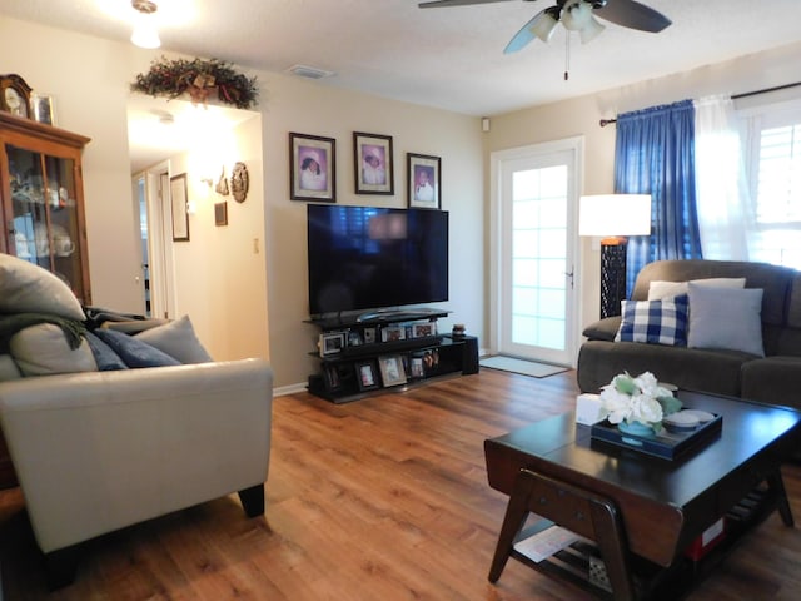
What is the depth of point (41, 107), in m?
3.021
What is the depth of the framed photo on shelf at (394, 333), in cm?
443.0
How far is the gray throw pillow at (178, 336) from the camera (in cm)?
242.2
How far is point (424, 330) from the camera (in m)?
4.641
